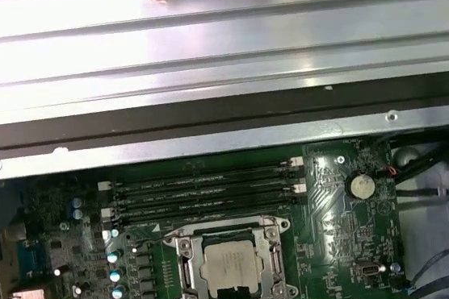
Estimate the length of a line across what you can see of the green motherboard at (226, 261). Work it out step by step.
Actual size ≈ 29.9 cm
Endpoints: (24, 280), (401, 245)
Apparent size = √((401 - 24)² + (280 - 245)²) = 379 px
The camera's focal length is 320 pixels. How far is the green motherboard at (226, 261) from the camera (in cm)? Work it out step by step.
Depth = focal length · actual size / apparent size = 320 · 29.9 / 379 = 25.2 cm
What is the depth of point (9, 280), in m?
0.229
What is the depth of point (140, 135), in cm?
10.8
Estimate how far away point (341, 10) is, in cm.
28.4
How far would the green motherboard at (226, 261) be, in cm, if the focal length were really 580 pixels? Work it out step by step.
Depth = focal length · actual size / apparent size = 580 · 29.9 / 379 = 45.8 cm
